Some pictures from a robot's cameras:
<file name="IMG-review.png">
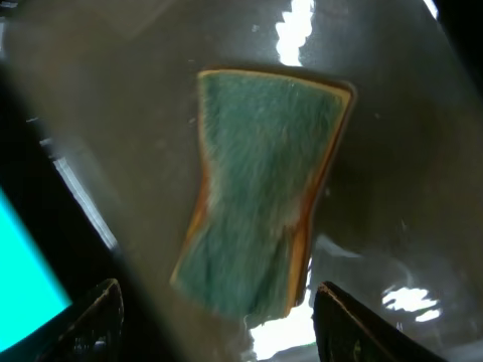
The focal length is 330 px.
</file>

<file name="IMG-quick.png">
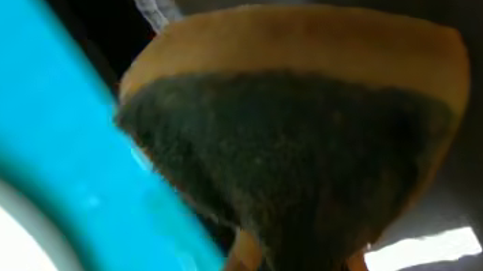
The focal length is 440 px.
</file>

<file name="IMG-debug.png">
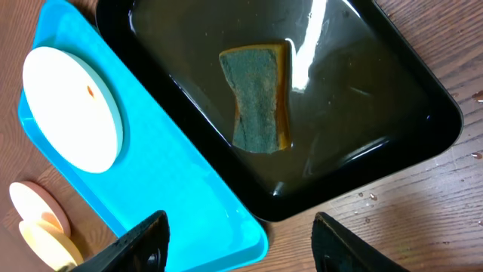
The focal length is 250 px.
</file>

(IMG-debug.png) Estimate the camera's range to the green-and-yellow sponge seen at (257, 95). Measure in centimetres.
Roughly 21.1 centimeters

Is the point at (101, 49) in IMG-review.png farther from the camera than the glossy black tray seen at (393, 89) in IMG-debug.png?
No

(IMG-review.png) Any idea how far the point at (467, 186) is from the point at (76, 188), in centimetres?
Roughly 17.0 centimeters

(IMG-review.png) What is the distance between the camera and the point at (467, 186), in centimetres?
Roughly 12.8 centimeters

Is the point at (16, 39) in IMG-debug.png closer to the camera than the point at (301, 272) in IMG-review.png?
No

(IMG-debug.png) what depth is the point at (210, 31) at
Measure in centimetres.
Roughly 22.8 centimeters

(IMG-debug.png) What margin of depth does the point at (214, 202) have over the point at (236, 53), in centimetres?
Roughly 12.3 centimeters

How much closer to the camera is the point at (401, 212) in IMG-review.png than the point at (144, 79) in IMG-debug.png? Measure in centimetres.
11.5 centimeters

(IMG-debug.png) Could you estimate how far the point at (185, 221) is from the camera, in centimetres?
Roughly 36.8 centimeters

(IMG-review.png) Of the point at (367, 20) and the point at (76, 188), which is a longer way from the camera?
The point at (76, 188)

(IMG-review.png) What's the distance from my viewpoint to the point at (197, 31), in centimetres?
Roughly 13.3 centimeters

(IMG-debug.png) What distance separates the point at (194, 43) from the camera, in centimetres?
Roughly 24.0 centimeters

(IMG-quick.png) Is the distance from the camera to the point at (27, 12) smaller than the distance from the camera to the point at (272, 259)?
No

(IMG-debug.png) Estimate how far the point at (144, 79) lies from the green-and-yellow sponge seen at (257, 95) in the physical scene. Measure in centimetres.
Roughly 12.1 centimeters

